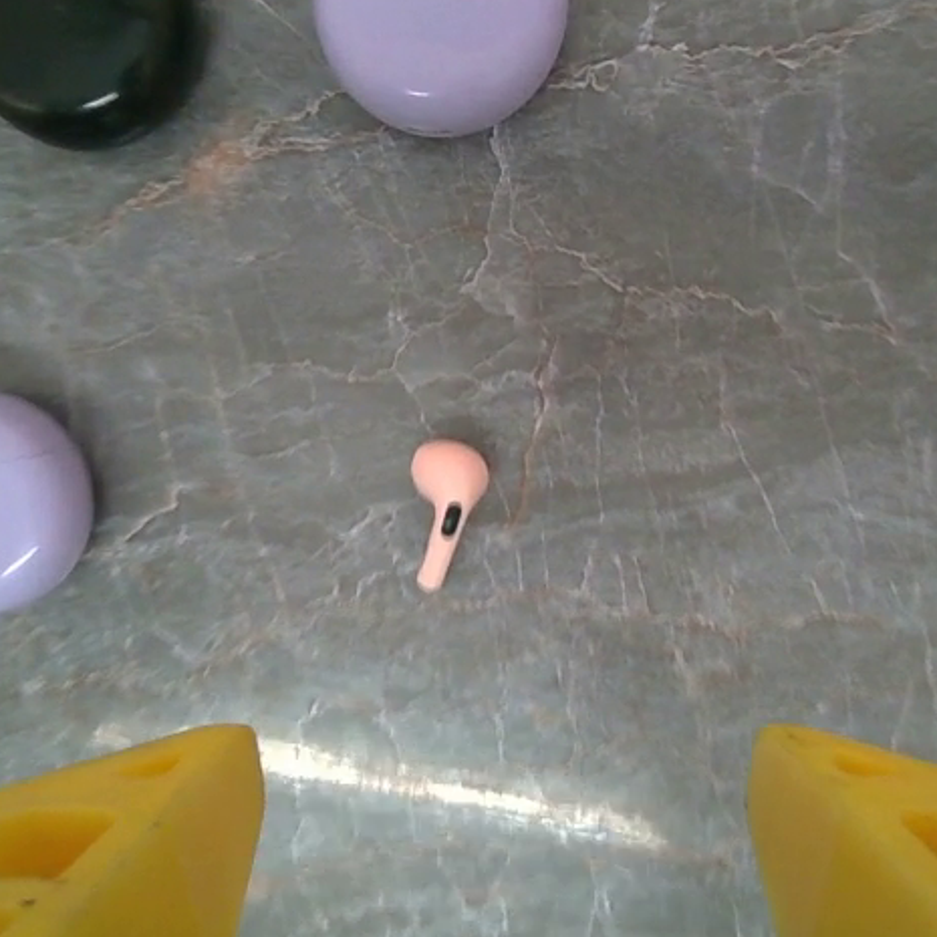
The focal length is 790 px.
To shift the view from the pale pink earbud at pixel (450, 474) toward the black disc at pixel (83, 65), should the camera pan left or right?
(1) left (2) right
(1)
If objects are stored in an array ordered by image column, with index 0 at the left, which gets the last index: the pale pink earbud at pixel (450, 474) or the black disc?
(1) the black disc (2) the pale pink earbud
(2)
